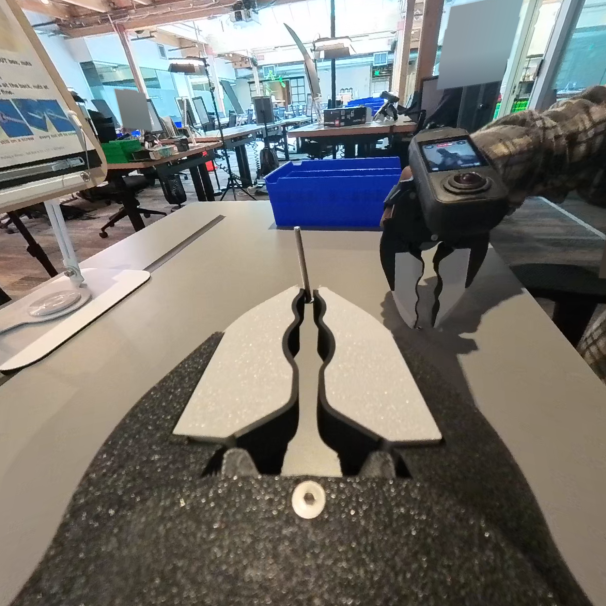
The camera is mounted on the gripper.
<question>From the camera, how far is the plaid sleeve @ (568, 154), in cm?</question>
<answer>From where the picture was taken, the plaid sleeve @ (568, 154) is about 31.3 cm away.</answer>
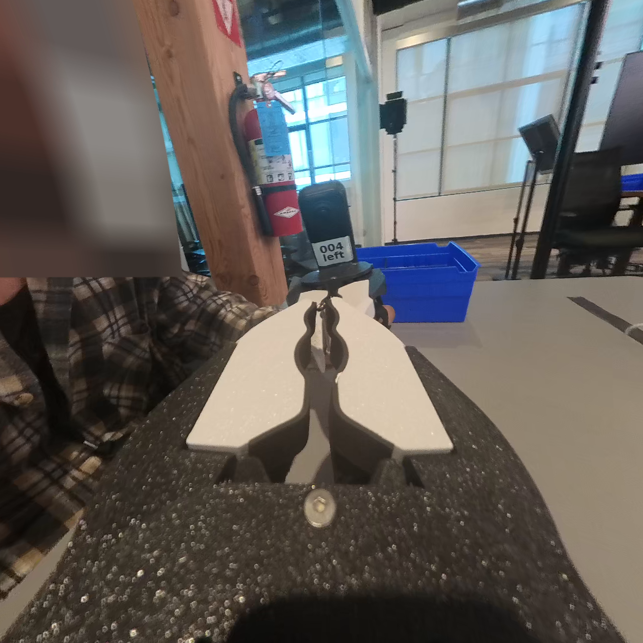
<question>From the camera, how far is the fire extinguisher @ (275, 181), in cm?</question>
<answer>From where the picture was taken, the fire extinguisher @ (275, 181) is about 70.2 cm away.</answer>
